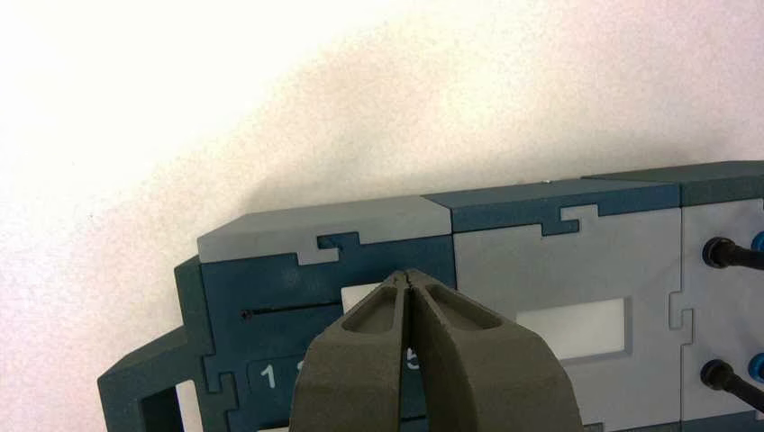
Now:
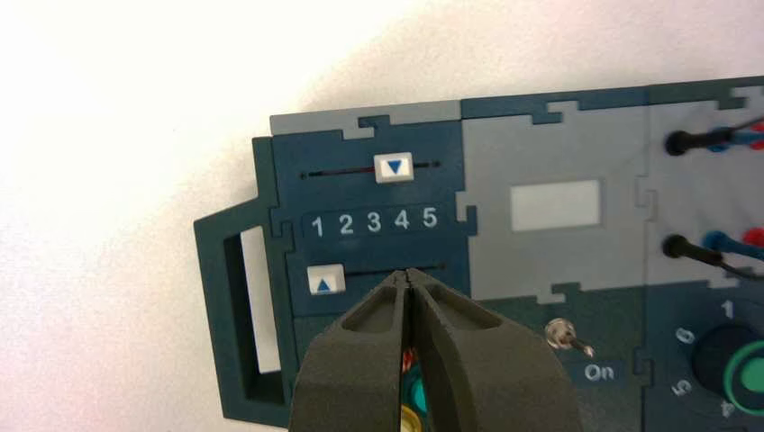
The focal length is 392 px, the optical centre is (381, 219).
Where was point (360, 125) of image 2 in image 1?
[321, 246]
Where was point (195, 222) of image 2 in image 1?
[100, 380]
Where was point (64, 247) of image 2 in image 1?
out of view
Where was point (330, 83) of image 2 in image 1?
[287, 155]
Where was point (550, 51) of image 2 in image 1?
[548, 113]
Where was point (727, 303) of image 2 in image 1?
out of view
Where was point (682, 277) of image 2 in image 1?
[726, 409]
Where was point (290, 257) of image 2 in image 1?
[233, 417]
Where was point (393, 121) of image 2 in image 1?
[363, 239]
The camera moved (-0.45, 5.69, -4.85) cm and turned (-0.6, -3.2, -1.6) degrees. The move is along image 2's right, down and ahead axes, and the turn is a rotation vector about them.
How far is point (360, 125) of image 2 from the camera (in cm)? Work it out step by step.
Match in image 1: (321, 246)
Lens distortion: small
Corrected for the turn = (321, 246) rotated by (0.6, 3.2, 1.6) degrees = (343, 240)
Disparity in y = 240 - 125 = 115 px
Pixels from centre = 240 - 219 = 21 px
Depth = (focal length × move down - pixels from centre × move ahead) / disparity = (392 × 5.69 - 21 × (-4.85)) / 115 = (2230.48 - (-101.85)) / 115 = 2332.33 / 115 = 20.3 cm
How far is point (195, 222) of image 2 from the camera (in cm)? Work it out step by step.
Match in image 1: (100, 380)
Lens distortion: small
Corrected for the turn = (100, 380) rotated by (0.6, 3.2, 1.6) degrees = (129, 362)
Disparity in y = 362 - 222 = 140 px
Pixels from centre = 362 - 219 = 143 px
Depth = (focal length × move down - pixels from centre × move ahead) / disparity = (392 × 5.69 - 143 × (-4.85)) / 140 = (2230.48 - (-693.55)) / 140 = 2924.03 / 140 = 20.9 cm
